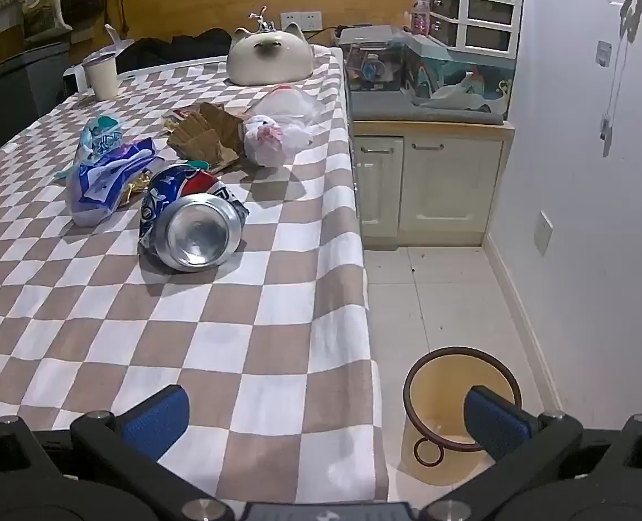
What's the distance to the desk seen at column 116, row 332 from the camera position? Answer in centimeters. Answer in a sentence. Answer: It's roughly 27.3cm from the lens.
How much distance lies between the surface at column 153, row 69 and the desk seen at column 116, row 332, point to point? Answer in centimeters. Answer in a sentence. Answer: They're about 99.2cm apart.
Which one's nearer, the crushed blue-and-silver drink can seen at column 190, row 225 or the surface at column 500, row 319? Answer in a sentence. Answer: The crushed blue-and-silver drink can seen at column 190, row 225 is nearer the lens.
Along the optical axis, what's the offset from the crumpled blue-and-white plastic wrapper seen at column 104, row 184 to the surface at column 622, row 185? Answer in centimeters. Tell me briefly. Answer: Around 31.6cm, I think.
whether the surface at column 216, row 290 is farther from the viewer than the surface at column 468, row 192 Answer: No
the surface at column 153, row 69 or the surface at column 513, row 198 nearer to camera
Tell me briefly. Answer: the surface at column 153, row 69
